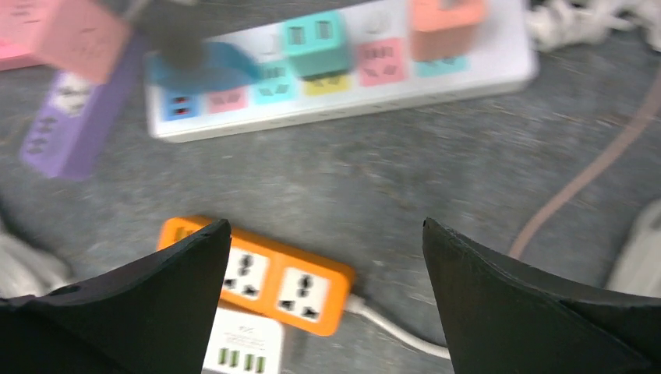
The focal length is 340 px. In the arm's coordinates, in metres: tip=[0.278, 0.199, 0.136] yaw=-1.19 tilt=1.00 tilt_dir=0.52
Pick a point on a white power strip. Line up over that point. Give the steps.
White power strip: pixel (498, 62)
Going straight down, the gripper lands at: (361, 224)
Error right in the image ≈ 0.099 m
Error up in the image ≈ 0.110 m
Image right, in the arm's axes = (cos(yaw), sin(yaw)) = (cos(-1.19), sin(-1.19)) = (0.372, -0.928)
Image up, in the arm's axes = (-sin(yaw), cos(yaw)) = (0.928, 0.372)
Move = error right × image right + error up × image up = 0.099 × (0.372, -0.928) + 0.110 × (0.928, 0.372) = (0.139, -0.051) m
Target = tip + move = (0.278, 0.199) + (0.139, -0.051) = (0.417, 0.148) m
Length of the move = √(0.139² + (-0.051)²) = 0.148 m
Already lined up (within 0.02 m)? 0.148 ≥ 0.02, so no
